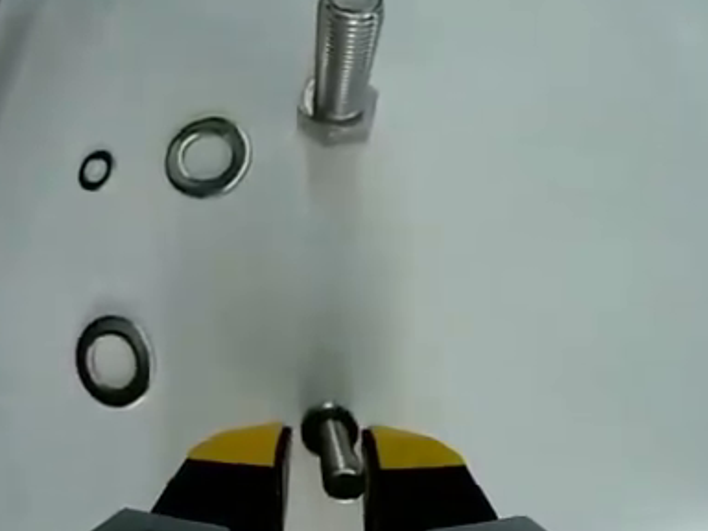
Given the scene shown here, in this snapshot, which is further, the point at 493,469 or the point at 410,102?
the point at 410,102

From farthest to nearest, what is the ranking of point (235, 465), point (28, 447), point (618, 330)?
point (618, 330) > point (28, 447) > point (235, 465)

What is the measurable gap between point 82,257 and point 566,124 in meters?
0.23

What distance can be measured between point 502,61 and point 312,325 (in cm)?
15.8

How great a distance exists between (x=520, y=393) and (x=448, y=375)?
3.4 centimetres

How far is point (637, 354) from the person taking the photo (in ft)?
0.50

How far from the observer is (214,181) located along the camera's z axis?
0.14 metres

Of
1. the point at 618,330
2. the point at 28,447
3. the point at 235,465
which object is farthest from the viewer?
the point at 618,330

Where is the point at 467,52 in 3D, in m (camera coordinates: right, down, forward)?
(0.059, -0.104, 0.168)

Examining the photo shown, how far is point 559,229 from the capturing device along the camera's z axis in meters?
0.16

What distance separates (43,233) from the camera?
13.0 centimetres

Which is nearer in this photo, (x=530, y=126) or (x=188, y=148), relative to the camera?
(x=188, y=148)

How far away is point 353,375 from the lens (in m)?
0.14

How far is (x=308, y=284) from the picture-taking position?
0.459 ft

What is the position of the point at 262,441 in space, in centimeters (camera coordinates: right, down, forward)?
(-2.3, 4.6, 9.2)

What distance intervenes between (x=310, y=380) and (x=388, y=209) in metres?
0.07

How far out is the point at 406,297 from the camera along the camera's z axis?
143 millimetres

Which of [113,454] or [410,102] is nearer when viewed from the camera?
[113,454]

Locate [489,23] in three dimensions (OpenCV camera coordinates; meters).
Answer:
(0.078, -0.130, 0.175)

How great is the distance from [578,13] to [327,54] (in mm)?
209

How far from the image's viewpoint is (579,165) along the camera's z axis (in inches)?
6.48

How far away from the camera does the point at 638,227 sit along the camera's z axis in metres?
0.16
